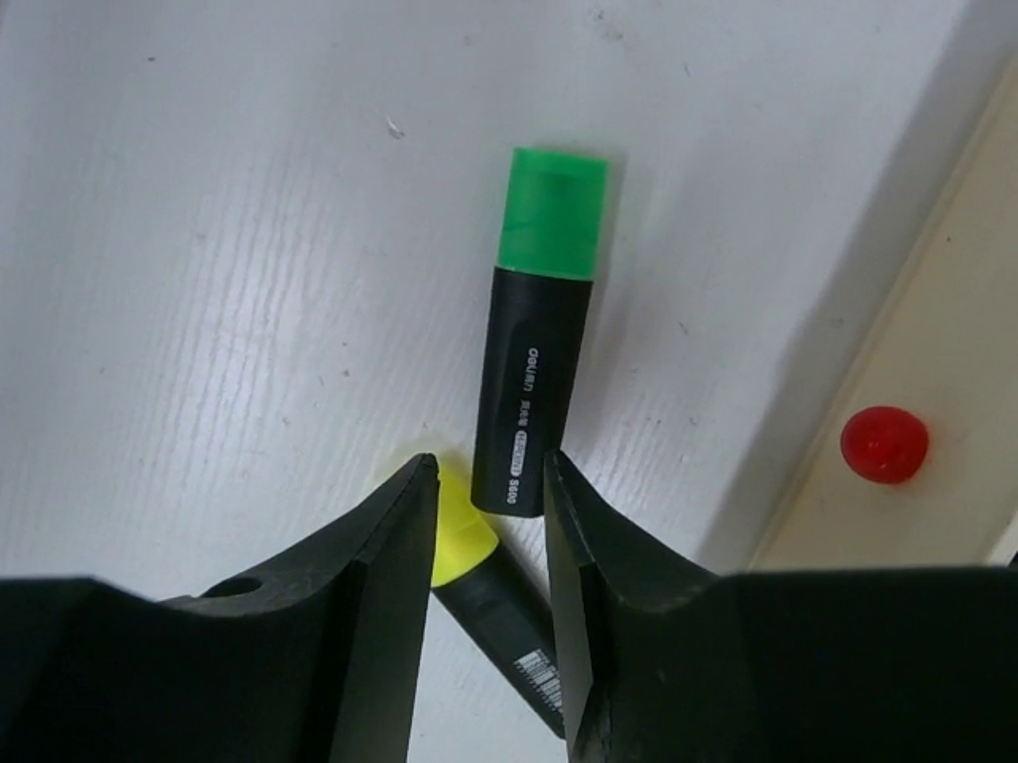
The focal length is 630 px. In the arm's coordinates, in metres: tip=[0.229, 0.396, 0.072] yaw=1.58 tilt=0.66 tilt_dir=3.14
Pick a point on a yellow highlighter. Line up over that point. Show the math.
Yellow highlighter: at (462, 549)
Where the gripper would land: (493, 428)
Gap right in the picture ≈ -0.010 m
Gap up in the picture ≈ -0.037 m
Picture right, in the arm's axes = (cos(yaw), sin(yaw)) = (cos(1.58), sin(1.58)) = (-0.009, 1.000)
Picture up, in the arm's axes = (-sin(yaw), cos(yaw)) = (-1.000, -0.009)
Move = gap right × picture right + gap up × picture up = -0.010 × (-0.009, 1.000) + (-0.037) × (-1.000, -0.009) = (0.037, -0.010) m
New position = tip + move = (0.229, 0.396) + (0.037, -0.010) = (0.266, 0.386) m
Length of the move = √(0.037² + (-0.010)²) = 0.038 m
Already lined up (within 0.02 m)? 0.038 ≥ 0.02, so no
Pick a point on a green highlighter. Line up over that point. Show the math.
Green highlighter: at (533, 334)
Where the gripper would land: (493, 428)
Gap right in the picture ≈ 0.011 m
Gap up in the picture ≈ 0.028 m
Picture right, in the arm's axes = (cos(yaw), sin(yaw)) = (cos(1.58), sin(1.58)) = (-0.009, 1.000)
Picture up, in the arm's axes = (-sin(yaw), cos(yaw)) = (-1.000, -0.009)
Move = gap right × picture right + gap up × picture up = 0.011 × (-0.009, 1.000) + 0.028 × (-1.000, -0.009) = (-0.028, 0.011) m
New position = tip + move = (0.229, 0.396) + (-0.028, 0.011) = (0.201, 0.407) m
Length of the move = √((-0.028)² + 0.011²) = 0.030 m
Already lined up (within 0.02 m)? 0.030 ≥ 0.02, so no
